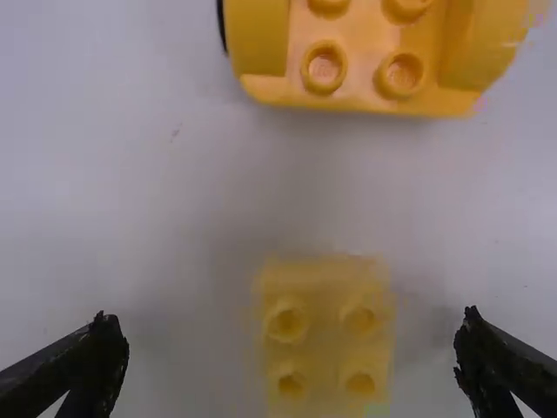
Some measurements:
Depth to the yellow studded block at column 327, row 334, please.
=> 3.3 inches
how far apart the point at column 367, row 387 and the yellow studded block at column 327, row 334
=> 0.7 inches
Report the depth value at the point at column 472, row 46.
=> 2.5 inches
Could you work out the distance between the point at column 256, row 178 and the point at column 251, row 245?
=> 0.8 inches
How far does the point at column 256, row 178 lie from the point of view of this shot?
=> 3.7 inches
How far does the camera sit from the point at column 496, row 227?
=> 3.8 inches
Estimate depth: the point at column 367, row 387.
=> 3.4 inches
